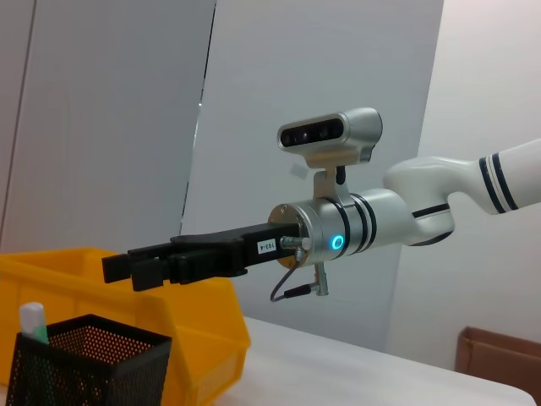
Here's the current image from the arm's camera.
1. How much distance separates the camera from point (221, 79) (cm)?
93.9 centimetres.
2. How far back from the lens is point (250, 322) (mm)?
856 millimetres.
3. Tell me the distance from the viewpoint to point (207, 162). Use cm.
94.7 centimetres.
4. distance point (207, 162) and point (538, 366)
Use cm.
219.7 centimetres.
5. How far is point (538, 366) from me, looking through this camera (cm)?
243.2 centimetres.
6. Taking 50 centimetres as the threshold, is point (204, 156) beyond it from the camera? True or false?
True.
